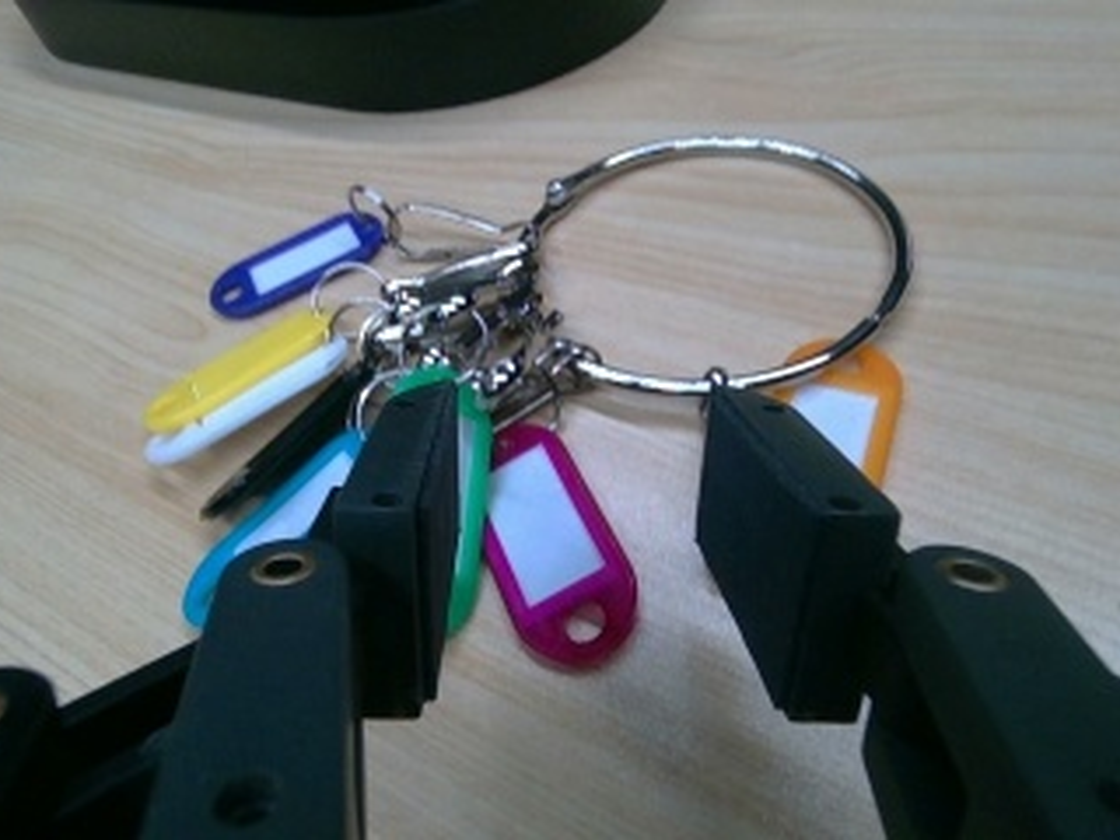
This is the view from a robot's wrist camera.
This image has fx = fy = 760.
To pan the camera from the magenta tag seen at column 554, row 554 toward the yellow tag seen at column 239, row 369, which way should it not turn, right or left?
right
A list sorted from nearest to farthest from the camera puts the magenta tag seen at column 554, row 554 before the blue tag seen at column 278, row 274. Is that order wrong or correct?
correct
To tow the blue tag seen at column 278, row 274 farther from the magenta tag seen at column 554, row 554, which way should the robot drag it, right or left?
left
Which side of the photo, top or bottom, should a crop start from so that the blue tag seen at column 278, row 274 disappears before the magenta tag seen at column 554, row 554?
top
